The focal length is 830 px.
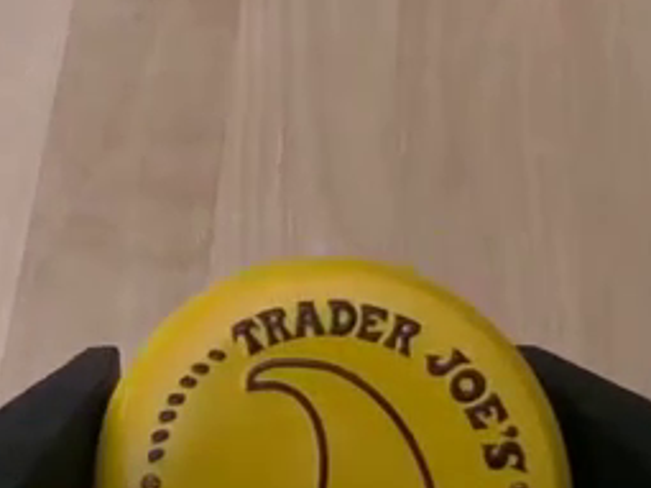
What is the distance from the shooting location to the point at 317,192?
0.217 m

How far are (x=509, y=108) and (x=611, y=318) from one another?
6.2 centimetres

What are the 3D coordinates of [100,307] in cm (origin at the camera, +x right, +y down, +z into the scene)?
(-5.5, 1.6, 19.8)

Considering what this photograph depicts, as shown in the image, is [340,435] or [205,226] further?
[205,226]

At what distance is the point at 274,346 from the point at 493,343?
22mm

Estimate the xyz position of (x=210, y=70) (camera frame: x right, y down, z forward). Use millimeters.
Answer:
(-32, -48, 228)

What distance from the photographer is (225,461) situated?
0.263 feet

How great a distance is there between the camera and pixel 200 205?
0.212 meters

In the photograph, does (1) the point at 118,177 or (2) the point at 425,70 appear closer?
(1) the point at 118,177

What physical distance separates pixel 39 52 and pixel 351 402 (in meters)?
0.179

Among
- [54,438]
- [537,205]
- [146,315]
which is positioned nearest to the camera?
[54,438]

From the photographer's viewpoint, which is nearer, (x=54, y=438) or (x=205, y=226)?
(x=54, y=438)

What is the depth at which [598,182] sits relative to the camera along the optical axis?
226mm

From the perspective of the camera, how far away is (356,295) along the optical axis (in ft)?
0.283

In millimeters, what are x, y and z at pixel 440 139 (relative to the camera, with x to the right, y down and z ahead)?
(30, -28, 227)

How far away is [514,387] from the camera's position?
3.31 inches

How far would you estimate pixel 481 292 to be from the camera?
21.1cm

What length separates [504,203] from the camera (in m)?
0.221

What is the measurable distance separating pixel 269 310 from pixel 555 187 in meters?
0.155

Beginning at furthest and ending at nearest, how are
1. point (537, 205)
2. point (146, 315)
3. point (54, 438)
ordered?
point (537, 205)
point (146, 315)
point (54, 438)

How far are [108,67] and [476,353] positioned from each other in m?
0.170

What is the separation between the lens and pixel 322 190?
0.217 m
